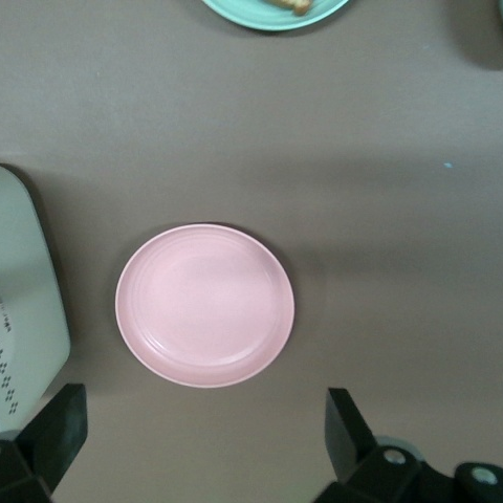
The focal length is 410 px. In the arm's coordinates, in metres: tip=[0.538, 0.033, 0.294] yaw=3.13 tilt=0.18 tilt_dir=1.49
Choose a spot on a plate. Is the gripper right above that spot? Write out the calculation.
Plate: pixel (204, 301)
Going straight down, the gripper lands at: (226, 242)
Gap right in the image ≈ -0.026 m
Gap up in the image ≈ -0.070 m
Image right, in the arm's axes = (cos(yaw), sin(yaw)) = (cos(3.13), sin(3.13)) = (-1.000, 0.012)
Image up, in the arm's axes = (-sin(yaw), cos(yaw)) = (-0.012, -1.000)
Move = gap right × image right + gap up × image up = -0.026 × (-1.000, 0.012) + (-0.070) × (-0.012, -1.000) = (0.027, 0.070) m
Target = tip + move = (0.538, 0.033) + (0.027, 0.070) = (0.565, 0.103) m
Length of the move = √(0.027² + 0.070²) = 0.075 m
Lined up (within 0.02 m)? 0.075 ≥ 0.02, so no
